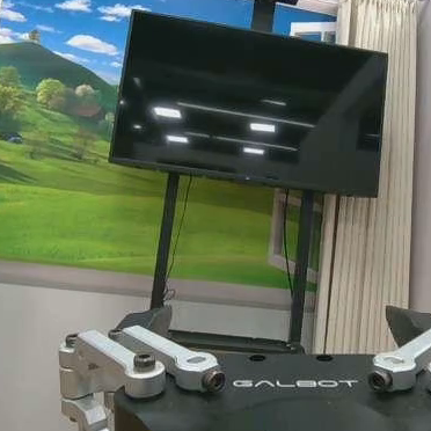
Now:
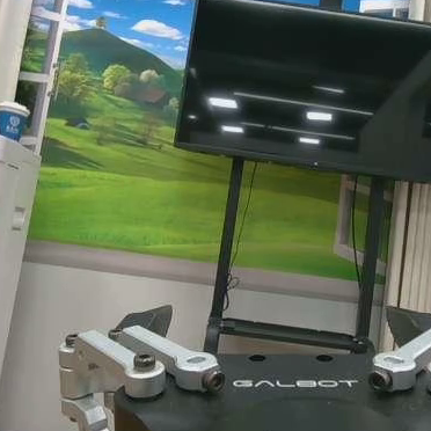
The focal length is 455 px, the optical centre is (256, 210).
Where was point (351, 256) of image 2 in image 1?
[284, 266]
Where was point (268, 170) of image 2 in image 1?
[203, 184]
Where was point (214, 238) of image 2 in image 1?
[151, 250]
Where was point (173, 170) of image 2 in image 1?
[108, 185]
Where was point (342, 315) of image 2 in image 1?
[276, 323]
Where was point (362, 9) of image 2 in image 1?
[292, 32]
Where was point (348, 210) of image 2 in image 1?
[280, 221]
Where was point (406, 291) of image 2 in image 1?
[334, 298]
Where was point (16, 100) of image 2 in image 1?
out of view
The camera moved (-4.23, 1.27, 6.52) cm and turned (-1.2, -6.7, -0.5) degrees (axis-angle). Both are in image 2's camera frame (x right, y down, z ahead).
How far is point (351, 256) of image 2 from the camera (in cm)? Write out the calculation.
In image 1: (284, 266)
Lens distortion: small
Corrected for the turn = (284, 266) rotated by (1.2, 6.7, 0.5) degrees = (337, 258)
Disparity in x = 337 − 351 = -14 px
Pixels from centre = 337 − 256 = 81 px
Depth = (focal length × move right − pixels from centre × move ahead) ÷ disparity = (455 × (-4.23) − 81 × 6.52) ÷ (-14) = (-1924.65 − 528.12) ÷ (-14) = -2452.77 ÷ (-14) = 175.2 cm
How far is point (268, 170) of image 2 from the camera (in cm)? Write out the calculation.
In image 1: (203, 184)
Lens distortion: small
Corrected for the turn = (203, 184) rotated by (1.2, 6.7, 0.5) degrees = (257, 174)
Disparity in x = 257 − 268 = -11 px
Pixels from centre = 257 − 256 = 1 px
Depth = (focal length × move right − pixels from centre × move ahead) ÷ disparity = (455 × (-4.23) − 1 × 6.52) ÷ (-11) = (-1924.65 − 6.52) ÷ (-11) = -1931.17 ÷ (-11) = 175.6 cm
